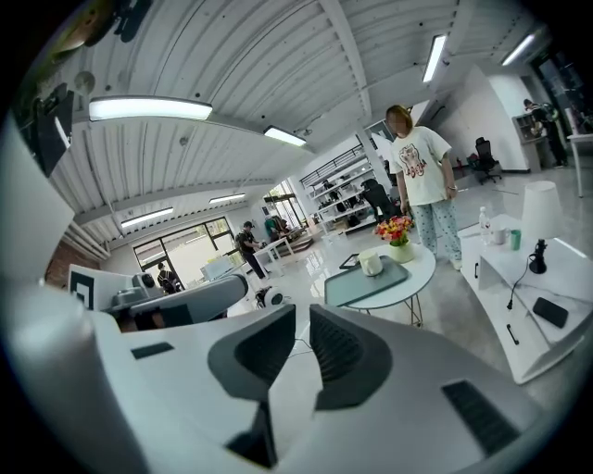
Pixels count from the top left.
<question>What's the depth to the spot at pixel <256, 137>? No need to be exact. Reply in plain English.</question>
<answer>Judging by eye, the spot at pixel <256, 137> is 2.3 m from the camera.</answer>
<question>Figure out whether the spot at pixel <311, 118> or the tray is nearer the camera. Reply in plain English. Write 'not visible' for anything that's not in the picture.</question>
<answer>Between the tray and the spot at pixel <311, 118>, the lens is nearest to the tray.</answer>
